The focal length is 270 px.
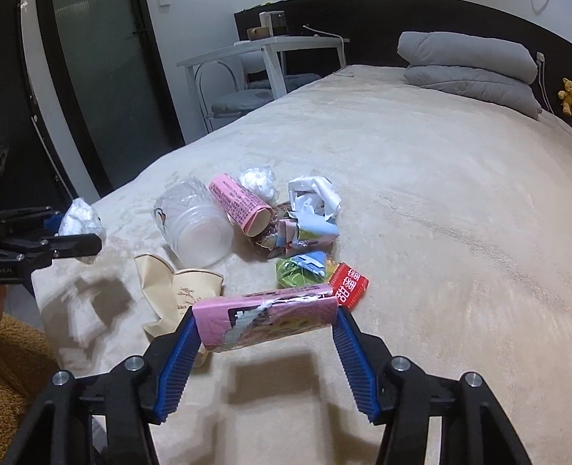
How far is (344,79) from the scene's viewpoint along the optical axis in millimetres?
1073

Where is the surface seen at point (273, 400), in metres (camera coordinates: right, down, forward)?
(-0.006, 0.112, 0.153)

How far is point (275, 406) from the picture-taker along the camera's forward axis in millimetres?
150

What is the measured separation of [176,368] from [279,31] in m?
1.842

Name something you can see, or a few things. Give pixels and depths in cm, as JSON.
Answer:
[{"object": "flat pink carton", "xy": [269, 317], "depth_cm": 10.4}, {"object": "red wrapper", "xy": [349, 285], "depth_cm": 19.8}]

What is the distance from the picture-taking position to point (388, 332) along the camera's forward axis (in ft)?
0.580

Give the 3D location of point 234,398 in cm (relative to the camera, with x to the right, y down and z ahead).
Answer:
(-3.4, 11.5, 15.6)

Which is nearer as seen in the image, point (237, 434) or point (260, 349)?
point (237, 434)

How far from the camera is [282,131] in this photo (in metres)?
0.500

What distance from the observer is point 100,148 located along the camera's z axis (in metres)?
1.183

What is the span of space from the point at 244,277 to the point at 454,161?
0.361 meters

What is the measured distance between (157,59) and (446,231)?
178.9 centimetres

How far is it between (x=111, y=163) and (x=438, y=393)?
1675 millimetres

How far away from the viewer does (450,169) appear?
333mm

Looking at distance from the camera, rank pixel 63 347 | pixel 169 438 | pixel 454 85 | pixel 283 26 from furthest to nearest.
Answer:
pixel 283 26 > pixel 454 85 > pixel 63 347 > pixel 169 438

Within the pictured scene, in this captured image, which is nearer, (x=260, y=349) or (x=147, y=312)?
(x=260, y=349)

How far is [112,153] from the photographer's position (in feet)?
4.139

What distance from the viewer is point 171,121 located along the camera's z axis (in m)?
1.546
